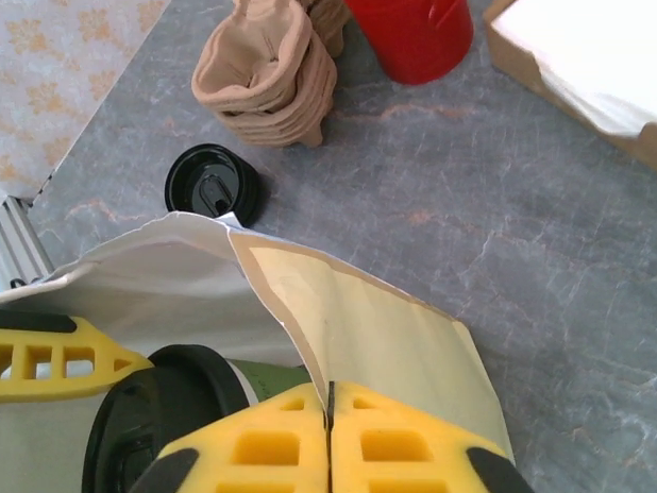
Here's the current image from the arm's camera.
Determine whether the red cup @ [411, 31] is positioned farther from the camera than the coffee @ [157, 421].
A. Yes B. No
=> A
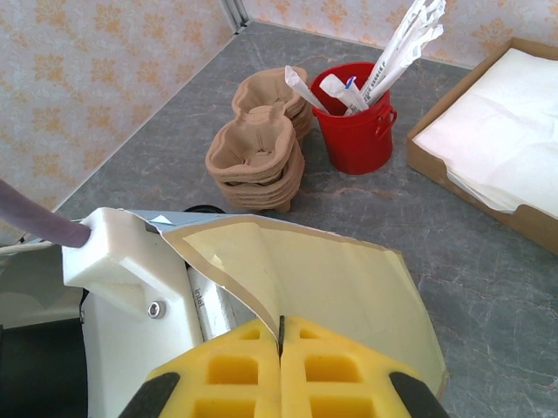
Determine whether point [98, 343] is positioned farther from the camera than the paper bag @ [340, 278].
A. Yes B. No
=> B
